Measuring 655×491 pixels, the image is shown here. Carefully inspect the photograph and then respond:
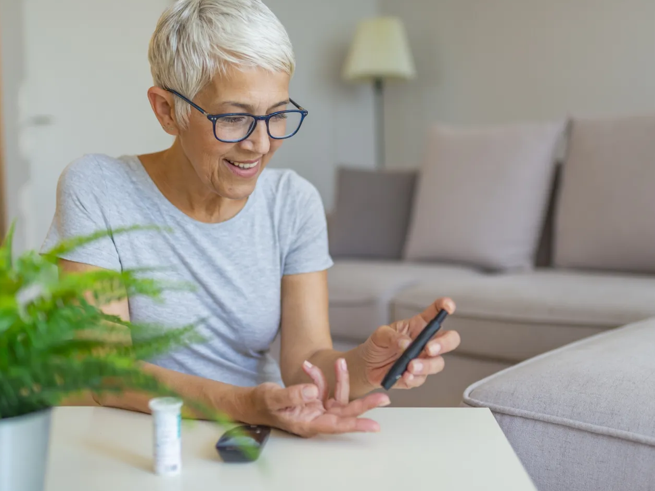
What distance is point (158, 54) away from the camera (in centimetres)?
112

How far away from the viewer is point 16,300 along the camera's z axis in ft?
1.61

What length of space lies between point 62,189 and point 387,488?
716 mm

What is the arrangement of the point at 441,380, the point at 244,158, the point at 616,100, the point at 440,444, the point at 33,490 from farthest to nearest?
the point at 616,100
the point at 441,380
the point at 244,158
the point at 440,444
the point at 33,490

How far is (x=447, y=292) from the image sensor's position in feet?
7.04

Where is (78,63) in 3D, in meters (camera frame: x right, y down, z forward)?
(-1.31, -0.96, 3.85)

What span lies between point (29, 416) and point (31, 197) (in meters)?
3.58

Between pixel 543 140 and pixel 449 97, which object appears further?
pixel 449 97

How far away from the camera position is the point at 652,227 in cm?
224

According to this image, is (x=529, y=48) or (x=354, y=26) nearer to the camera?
(x=529, y=48)

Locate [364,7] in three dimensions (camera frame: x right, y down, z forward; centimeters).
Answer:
(21, -134, 419)

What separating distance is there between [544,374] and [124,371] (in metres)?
0.75

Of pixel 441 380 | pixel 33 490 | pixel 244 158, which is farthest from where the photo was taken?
pixel 441 380

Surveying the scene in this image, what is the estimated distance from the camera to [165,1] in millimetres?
4055

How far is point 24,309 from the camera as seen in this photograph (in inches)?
20.0

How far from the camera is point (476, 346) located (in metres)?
2.02

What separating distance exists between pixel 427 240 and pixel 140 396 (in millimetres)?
1960

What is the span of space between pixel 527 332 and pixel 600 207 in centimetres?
66

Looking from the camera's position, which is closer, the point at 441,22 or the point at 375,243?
the point at 375,243

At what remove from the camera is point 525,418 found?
102 cm

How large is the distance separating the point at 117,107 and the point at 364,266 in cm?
200

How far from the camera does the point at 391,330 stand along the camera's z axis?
966mm

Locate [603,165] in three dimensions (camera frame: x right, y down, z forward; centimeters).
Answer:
(88, -26, 241)
